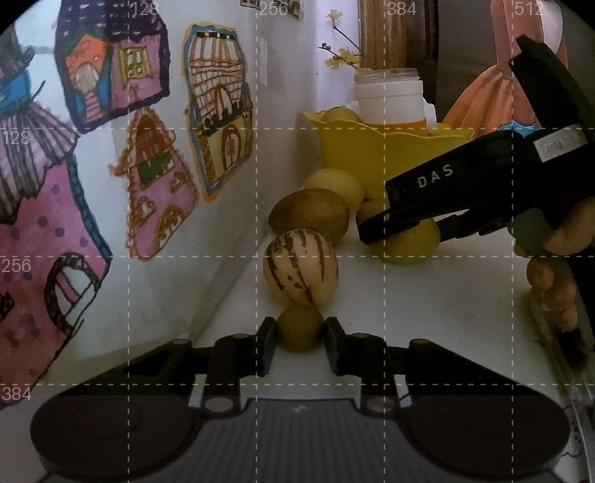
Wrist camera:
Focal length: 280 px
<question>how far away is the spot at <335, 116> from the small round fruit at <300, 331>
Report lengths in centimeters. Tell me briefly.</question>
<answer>Approximately 26.4 cm.</answer>
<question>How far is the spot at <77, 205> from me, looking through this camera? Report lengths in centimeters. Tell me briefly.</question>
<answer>Somewhere near 6.6 cm.</answer>
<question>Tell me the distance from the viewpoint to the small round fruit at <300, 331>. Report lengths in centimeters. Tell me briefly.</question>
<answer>About 14.6 cm from the camera.</answer>
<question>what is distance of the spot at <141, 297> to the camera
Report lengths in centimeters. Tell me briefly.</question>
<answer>Looks like 10.0 cm.</answer>
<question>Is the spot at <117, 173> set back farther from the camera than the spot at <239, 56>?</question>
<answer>no</answer>
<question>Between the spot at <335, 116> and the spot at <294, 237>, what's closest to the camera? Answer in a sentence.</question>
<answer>I'd say the spot at <294, 237>.</answer>
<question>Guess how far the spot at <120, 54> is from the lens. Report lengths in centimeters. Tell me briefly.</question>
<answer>About 6.4 cm from the camera.</answer>
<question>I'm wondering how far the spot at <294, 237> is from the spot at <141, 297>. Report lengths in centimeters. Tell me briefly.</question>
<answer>Just about 9.6 cm.</answer>
